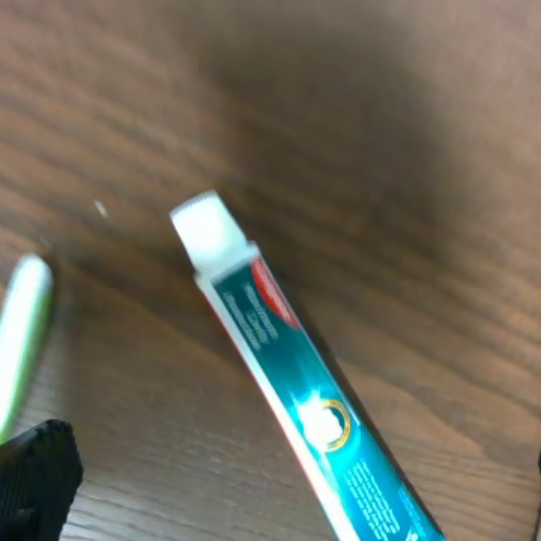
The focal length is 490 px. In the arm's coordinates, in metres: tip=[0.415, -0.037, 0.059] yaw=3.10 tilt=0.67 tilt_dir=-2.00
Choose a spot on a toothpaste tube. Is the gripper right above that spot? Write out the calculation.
Toothpaste tube: at (370, 502)
Going straight down, the gripper lands at: (237, 405)
Gap right in the image ≈ 0.040 m
Gap up in the image ≈ -0.028 m
Image right, in the arm's axes = (cos(yaw), sin(yaw)) = (cos(3.10), sin(3.10)) = (-0.999, 0.042)
Image up, in the arm's axes = (-sin(yaw), cos(yaw)) = (-0.042, -0.999)
Move = gap right × image right + gap up × image up = 0.040 × (-0.999, 0.042) + (-0.028) × (-0.042, -0.999) = (-0.039, 0.030) m
New position = tip + move = (0.415, -0.037) + (-0.039, 0.030) = (0.376, -0.007) m
Distance to move = √((-0.039)² + 0.030²) = 0.049 m
Lined up (within 0.02 m)? 0.049 ≥ 0.02, so no
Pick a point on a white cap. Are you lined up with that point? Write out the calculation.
White cap: at (206, 226)
Going straight down, the gripper lands at: (237, 405)
Gap right in the image ≈ -0.014 m
Gap up in the image ≈ 0.053 m
Image right, in the arm's axes = (cos(yaw), sin(yaw)) = (cos(3.10), sin(3.10)) = (-0.999, 0.042)
Image up, in the arm's axes = (-sin(yaw), cos(yaw)) = (-0.042, -0.999)
Move = gap right × image right + gap up × image up = -0.014 × (-0.999, 0.042) + 0.053 × (-0.042, -0.999) = (0.012, -0.054) m
New position = tip + move = (0.415, -0.037) + (0.012, -0.054) = (0.427, -0.091) m
Distance to move = √(0.012² + (-0.054)²) = 0.055 m
Lined up (within 0.02 m)? 0.055 ≥ 0.02, so no
